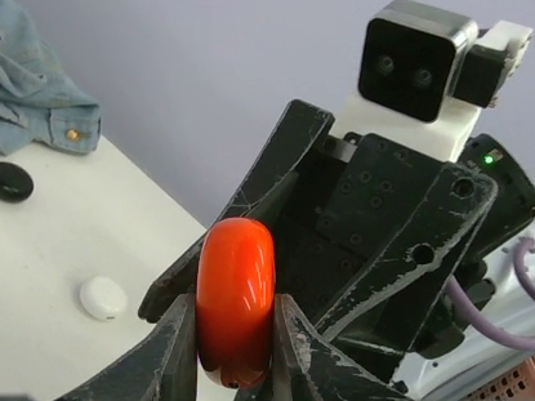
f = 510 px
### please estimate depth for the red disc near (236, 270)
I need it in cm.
12.7 centimeters

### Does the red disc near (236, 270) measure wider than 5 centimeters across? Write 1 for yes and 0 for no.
0

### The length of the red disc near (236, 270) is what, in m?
0.045 meters

